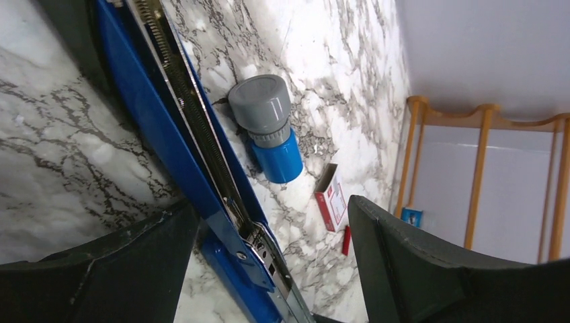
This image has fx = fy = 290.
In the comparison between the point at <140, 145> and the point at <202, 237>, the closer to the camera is the point at <140, 145>.
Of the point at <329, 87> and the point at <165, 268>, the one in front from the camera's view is the point at <165, 268>.
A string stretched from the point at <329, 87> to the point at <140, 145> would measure 19.9 centimetres.
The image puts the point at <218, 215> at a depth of 13.3 centimetres.
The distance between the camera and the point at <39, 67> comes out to 9.1 centimetres.
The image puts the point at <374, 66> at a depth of 39.6 centimetres.
